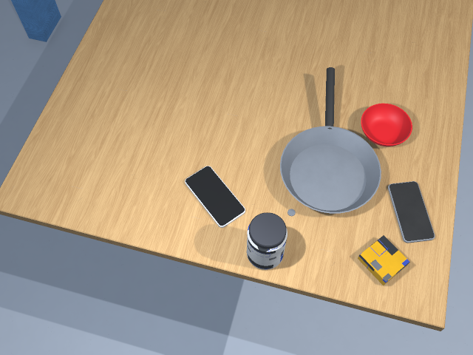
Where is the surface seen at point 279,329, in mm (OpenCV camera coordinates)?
(166, 582, 2097)

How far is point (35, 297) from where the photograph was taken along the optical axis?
2.160 metres

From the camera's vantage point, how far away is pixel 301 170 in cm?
134.6

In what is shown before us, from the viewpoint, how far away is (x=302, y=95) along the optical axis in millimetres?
1463

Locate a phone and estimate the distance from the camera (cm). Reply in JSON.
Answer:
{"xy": [215, 196], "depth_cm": 130.7}

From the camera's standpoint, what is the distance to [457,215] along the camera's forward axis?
232.8 centimetres

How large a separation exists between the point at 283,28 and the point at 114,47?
1.597 feet

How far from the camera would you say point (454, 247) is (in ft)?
7.408

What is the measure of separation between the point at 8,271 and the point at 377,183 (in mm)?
1602

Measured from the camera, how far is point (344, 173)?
1342 millimetres

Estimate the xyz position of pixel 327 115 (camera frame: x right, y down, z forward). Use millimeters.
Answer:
(227, -157, 1374)

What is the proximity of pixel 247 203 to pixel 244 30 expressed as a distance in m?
0.554

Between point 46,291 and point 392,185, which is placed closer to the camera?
point 392,185

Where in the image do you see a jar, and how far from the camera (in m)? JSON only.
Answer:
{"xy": [266, 240], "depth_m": 1.115}

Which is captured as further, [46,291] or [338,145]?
[46,291]

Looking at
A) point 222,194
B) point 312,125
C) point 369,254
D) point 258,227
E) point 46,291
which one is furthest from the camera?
point 46,291

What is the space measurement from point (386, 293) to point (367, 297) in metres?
0.044

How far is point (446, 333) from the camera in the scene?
82.15 inches

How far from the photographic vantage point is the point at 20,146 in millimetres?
2506
